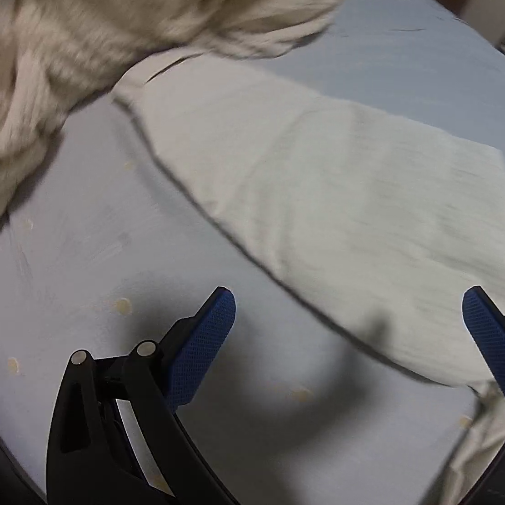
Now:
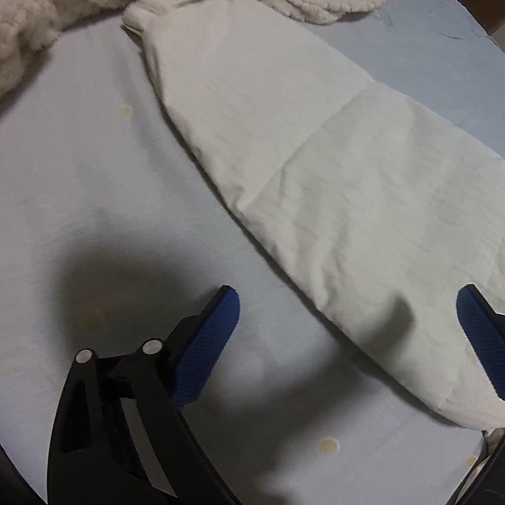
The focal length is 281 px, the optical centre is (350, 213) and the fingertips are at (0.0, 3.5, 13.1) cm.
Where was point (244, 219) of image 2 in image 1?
[218, 223]
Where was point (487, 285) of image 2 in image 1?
[431, 245]
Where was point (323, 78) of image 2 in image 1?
[271, 106]
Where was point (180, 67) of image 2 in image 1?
[162, 125]
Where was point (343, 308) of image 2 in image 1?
[298, 277]
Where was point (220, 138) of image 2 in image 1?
[196, 171]
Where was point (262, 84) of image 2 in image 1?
[224, 124]
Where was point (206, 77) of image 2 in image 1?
[182, 128]
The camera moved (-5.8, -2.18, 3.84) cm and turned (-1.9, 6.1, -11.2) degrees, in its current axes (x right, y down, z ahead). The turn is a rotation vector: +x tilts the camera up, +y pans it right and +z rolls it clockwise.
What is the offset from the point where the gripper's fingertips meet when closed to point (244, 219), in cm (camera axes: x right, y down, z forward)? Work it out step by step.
Match in image 1: (218, 223)
Lens distortion: too large to triangulate
Depth ~ 13.9 cm
Right of the camera ~ -5.5 cm
Down from the camera ~ 0.3 cm
Offset = (right, down, depth) - fingertips = (-5.5, 0.3, 13.9) - (0.0, 3.5, 13.1) = (-5.5, -3.2, 0.8) cm
Between the fingers? no
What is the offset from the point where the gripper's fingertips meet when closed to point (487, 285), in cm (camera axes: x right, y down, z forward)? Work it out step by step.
Match in image 1: (431, 245)
Lens distortion: too large to triangulate
Depth ~ 16.6 cm
Right of the camera ~ 9.1 cm
Down from the camera ~ 4.8 cm
Offset = (right, down, depth) - fingertips = (9.1, 4.8, 16.6) - (0.0, 3.5, 13.1) = (9.1, 1.3, 3.5) cm
Between the fingers? no
